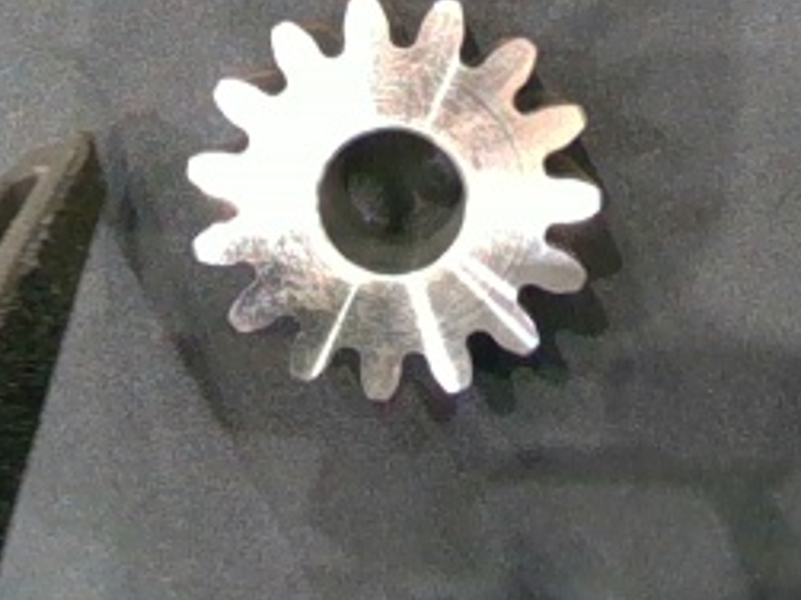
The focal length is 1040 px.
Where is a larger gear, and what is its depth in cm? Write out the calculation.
Position in the image: (390, 103)
Endpoints: (379, 3), (408, 352)
Span in the image = √((408 − 379)² + (352 − 3)²) = 350 px
Physical span ≈ 3.7 cm
Distance = focal length × physical span ÷ span in the image = 1040 × 3.7 ÷ 350 = 11.0 cm
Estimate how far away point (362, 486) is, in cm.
13.9
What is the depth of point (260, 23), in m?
0.128
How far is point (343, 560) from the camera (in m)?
0.141
